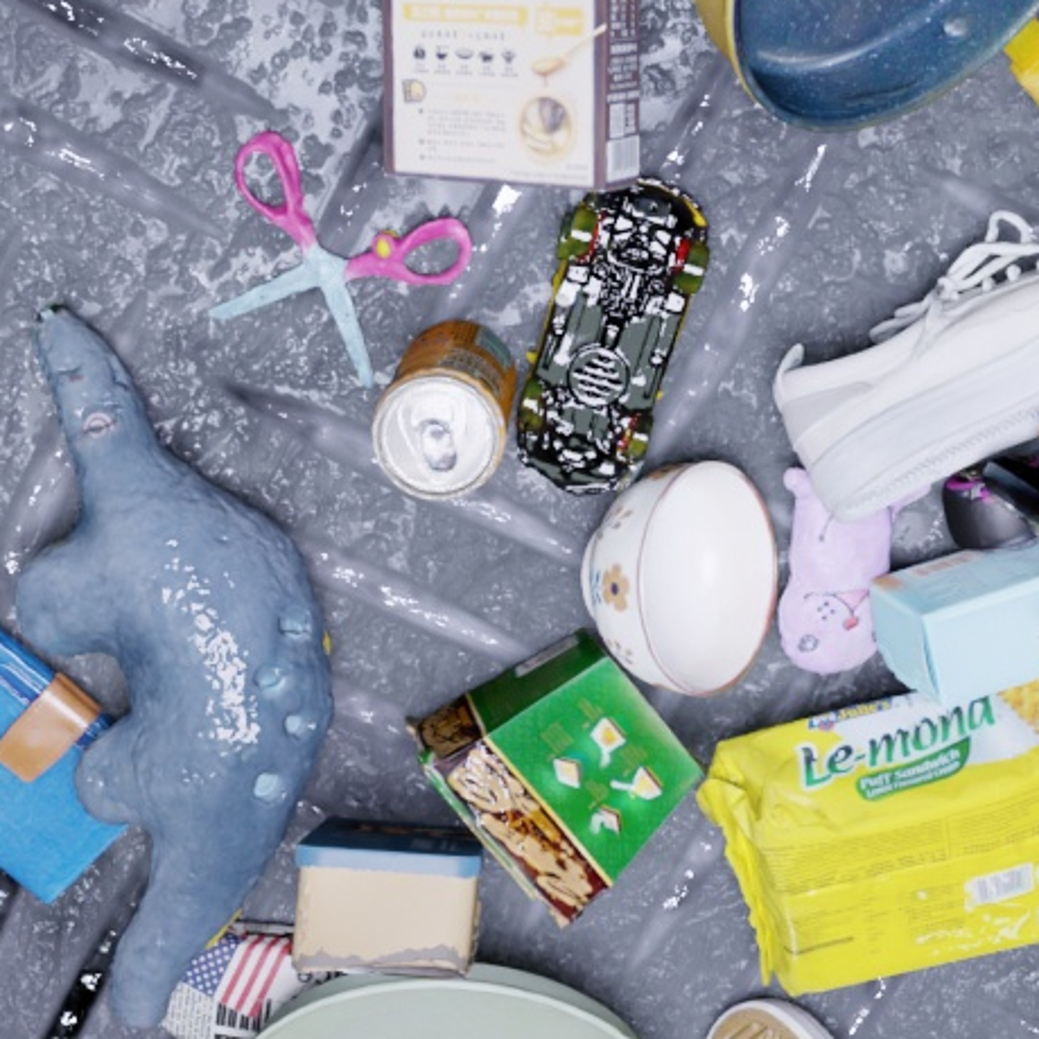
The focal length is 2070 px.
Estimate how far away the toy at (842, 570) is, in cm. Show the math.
Edges: (807, 472), (796, 665)
True size parallel to the image plane: about 9.7 cm
Size in pixels = sqrt((807 - 796)^2 + (665 - 472)^2) = 193 px
Distance = focal length * true size / size in pixels = 2070 * 9.7 / 193 = 104.0 cm
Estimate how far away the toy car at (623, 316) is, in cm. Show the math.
Edges: (657, 179), (563, 490)
True size parallel to the image plane: about 15.6 cm
Size in pixels = sqrt((657 - 563)^2 + (490 - 179)^2) = 325 px
Distance = focal length * true size / size in pixels = 2070 * 15.6 / 325 = 99.4 cm
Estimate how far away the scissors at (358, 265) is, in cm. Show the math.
Edges: (235, 157), (467, 269)
True size parallel to the image plane: about 12.4 cm
Size in pixels = sqrt((467 - 235)^2 + (269 - 157)^2) = 258 px
Distance = focal length * true size / size in pixels = 2070 * 12.4 / 258 = 99.5 cm
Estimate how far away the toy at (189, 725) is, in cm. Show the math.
Edges: (48, 306), (208, 945)
True size parallel to the image plane: about 31.9 cm
Size in pixels = sqrt((208 - 48)^2 + (945 - 306)^2) = 659 px
Distance = focal length * true size / size in pixels = 2070 * 31.9 / 659 = 100.2 cm
